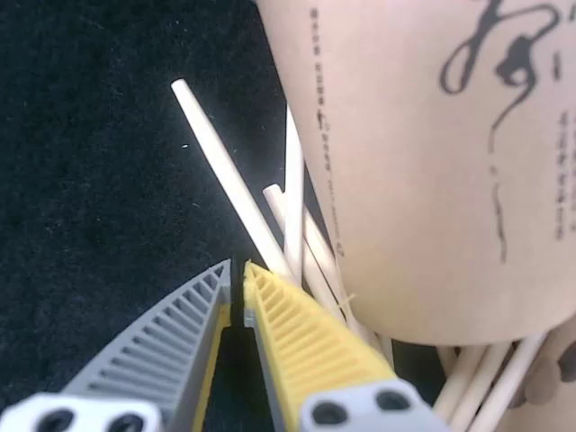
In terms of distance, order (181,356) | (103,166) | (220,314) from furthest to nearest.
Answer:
(103,166) > (220,314) > (181,356)

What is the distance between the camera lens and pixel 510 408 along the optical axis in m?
0.14

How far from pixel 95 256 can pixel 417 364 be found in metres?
0.11

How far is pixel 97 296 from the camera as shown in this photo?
13.2cm

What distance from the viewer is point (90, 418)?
0.07 metres

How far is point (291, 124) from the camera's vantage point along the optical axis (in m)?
0.14

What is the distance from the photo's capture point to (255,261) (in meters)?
0.13

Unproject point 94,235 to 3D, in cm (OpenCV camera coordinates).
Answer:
(-5.9, 0.8, 13.3)

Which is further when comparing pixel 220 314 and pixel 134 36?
pixel 134 36

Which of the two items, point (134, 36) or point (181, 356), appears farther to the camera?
point (134, 36)

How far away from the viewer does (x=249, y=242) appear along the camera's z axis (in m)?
0.14

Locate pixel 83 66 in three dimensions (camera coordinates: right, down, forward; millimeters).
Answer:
(-64, -48, 136)

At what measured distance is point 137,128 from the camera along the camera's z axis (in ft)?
0.45

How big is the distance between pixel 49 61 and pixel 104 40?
0.02 m

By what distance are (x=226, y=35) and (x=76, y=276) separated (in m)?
0.09

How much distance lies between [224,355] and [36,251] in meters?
0.07

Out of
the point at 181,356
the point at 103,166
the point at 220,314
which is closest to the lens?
the point at 181,356

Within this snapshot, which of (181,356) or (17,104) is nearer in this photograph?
(181,356)

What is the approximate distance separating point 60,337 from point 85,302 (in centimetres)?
1.3

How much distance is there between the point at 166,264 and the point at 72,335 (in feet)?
0.12

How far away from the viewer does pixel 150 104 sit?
13.7cm

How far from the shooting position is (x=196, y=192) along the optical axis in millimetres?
136

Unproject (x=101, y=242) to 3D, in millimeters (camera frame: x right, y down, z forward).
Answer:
(-57, 10, 133)
